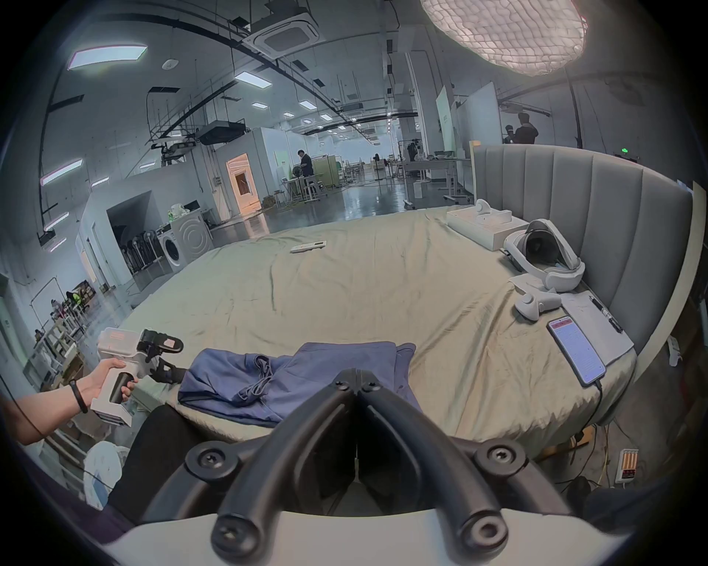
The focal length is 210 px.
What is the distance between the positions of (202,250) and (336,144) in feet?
18.813

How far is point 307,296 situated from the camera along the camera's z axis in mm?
560

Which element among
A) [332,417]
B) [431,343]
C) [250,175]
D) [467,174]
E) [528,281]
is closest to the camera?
[332,417]

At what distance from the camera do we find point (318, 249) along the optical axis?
0.851m

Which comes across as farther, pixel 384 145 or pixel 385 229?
pixel 384 145

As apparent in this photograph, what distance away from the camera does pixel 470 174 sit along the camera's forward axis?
325.4cm

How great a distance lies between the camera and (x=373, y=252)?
2.374ft

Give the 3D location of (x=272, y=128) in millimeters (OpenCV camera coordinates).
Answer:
(-2875, -5489, 5751)

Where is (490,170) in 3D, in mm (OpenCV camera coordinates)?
(647, -535, 763)

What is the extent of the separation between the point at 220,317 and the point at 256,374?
317mm

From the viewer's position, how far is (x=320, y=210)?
4319 mm

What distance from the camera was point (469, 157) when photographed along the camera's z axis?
9.658 ft

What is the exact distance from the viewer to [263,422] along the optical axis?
0.864ft

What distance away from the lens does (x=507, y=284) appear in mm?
432

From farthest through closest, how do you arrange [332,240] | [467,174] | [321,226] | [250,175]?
[250,175]
[467,174]
[321,226]
[332,240]

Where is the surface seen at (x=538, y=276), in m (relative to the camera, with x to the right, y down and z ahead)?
(0.458, -0.016, 0.388)

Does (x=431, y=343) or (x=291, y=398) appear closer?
(x=291, y=398)

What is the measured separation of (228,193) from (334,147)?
4225 millimetres

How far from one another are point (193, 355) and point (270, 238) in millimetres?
890

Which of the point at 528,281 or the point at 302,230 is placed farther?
the point at 302,230

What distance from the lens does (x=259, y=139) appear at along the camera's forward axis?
5.619 m

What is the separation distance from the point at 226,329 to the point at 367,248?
1.787 feet

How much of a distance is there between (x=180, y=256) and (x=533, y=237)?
3412 mm
